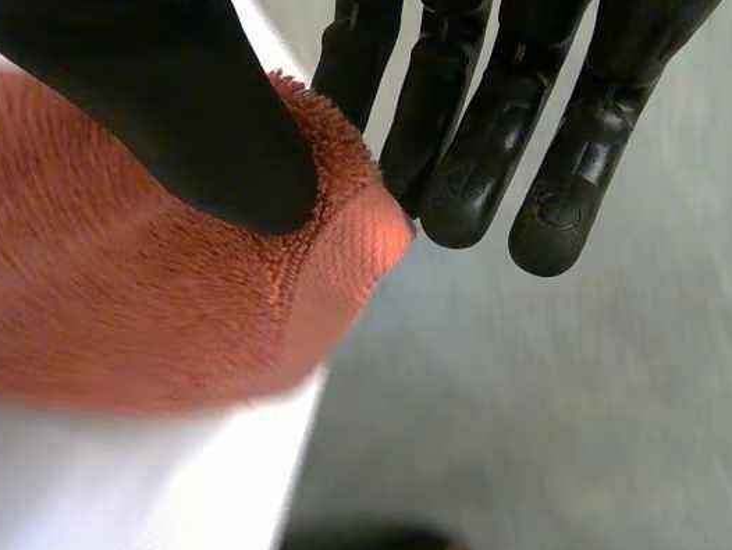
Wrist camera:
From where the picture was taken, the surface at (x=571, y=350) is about 0.681 meters away.
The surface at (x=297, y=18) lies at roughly 0.590 meters from the camera.
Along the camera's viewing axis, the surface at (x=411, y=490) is 0.894 meters out.
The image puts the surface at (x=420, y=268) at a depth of 0.659 meters.
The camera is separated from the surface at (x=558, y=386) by 0.717 meters.
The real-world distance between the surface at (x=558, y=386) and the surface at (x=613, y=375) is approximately 0.069 meters.
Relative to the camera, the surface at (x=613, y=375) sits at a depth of 0.691 meters.
